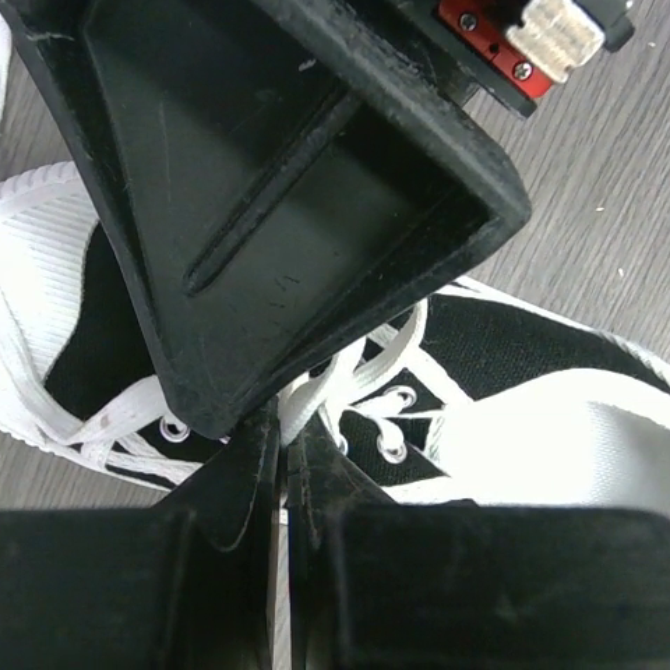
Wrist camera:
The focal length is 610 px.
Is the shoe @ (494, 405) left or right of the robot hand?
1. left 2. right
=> 2
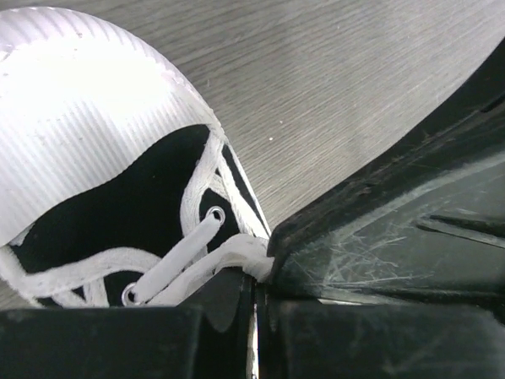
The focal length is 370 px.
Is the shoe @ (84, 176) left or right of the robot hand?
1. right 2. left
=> 2
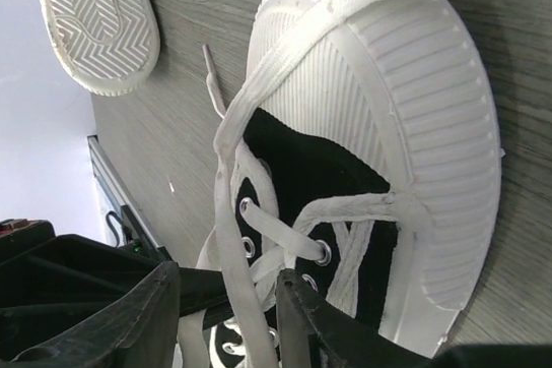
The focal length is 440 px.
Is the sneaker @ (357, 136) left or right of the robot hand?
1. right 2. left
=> 1
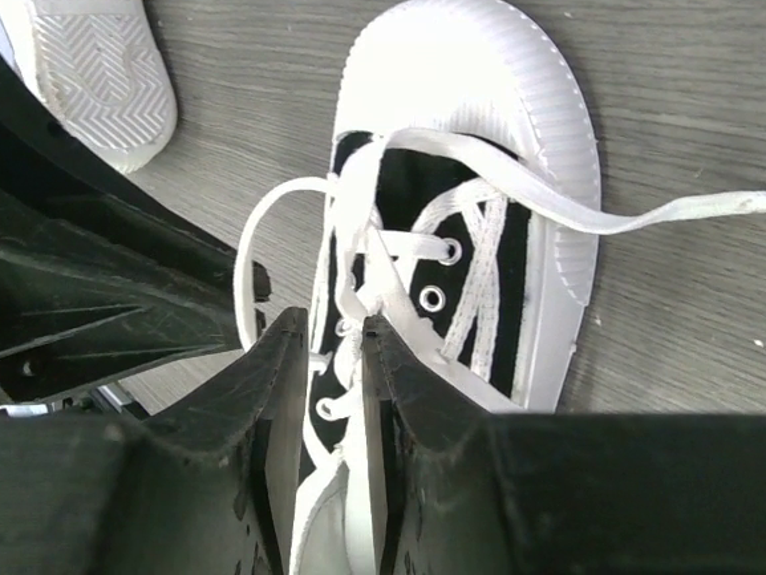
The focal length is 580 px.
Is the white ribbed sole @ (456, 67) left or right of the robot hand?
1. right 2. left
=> 1
